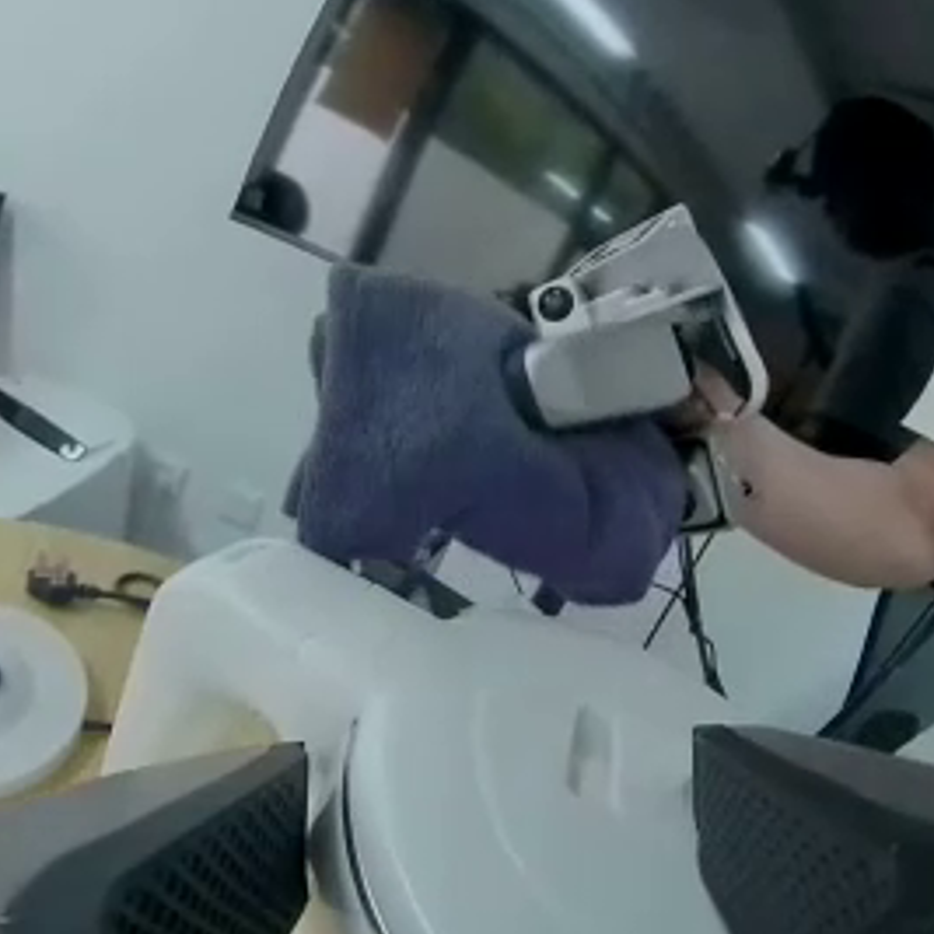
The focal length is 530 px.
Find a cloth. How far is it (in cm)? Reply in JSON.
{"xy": [421, 446], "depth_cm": 11.7}
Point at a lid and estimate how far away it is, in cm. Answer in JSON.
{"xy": [522, 830], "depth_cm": 8.4}
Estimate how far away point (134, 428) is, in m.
1.014
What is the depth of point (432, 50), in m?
0.579
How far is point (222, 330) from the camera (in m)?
0.961
